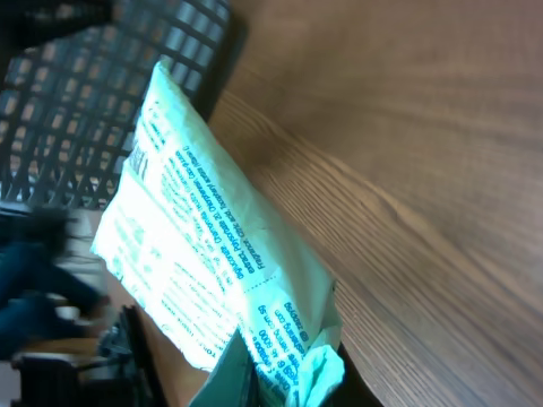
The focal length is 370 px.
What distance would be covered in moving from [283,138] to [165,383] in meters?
0.34

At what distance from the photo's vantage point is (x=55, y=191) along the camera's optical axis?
0.49 meters

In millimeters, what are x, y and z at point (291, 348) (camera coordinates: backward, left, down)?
(-74, -4, 29)

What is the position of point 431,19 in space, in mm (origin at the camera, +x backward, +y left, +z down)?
(-312, -140, -160)

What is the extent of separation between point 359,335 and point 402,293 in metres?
0.05

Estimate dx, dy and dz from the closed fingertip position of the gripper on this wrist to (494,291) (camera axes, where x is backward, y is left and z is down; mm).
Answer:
(-135, -141, 22)

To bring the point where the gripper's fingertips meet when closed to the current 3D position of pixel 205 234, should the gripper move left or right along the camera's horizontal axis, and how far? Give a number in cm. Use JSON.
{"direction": "left", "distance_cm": 1.9}

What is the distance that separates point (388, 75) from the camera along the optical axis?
1.089 feet

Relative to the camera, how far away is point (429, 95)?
0.972 ft

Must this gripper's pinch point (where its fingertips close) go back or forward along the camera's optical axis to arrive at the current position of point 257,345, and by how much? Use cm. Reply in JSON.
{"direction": "back", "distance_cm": 2.0}

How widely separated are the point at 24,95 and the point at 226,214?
0.43m

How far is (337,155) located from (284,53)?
0.591 ft

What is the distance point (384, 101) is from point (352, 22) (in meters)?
0.11

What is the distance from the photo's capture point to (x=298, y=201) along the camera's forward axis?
378 mm

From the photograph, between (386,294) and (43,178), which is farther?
(43,178)

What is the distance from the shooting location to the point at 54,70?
41.2 centimetres

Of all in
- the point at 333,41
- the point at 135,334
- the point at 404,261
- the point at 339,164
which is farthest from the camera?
the point at 135,334

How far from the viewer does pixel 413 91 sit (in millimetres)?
308

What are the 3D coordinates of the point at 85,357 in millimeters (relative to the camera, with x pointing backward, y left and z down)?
(-448, 224, 186)

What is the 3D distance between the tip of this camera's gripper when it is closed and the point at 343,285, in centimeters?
22.9

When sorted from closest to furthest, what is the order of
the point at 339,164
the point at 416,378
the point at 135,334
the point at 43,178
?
the point at 416,378
the point at 339,164
the point at 43,178
the point at 135,334

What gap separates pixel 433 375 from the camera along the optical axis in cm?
24.4

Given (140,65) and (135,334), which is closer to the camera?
(140,65)

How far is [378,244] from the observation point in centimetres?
29.9

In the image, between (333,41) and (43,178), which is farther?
(43,178)

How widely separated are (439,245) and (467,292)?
3.7cm

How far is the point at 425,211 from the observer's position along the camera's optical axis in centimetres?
27.5
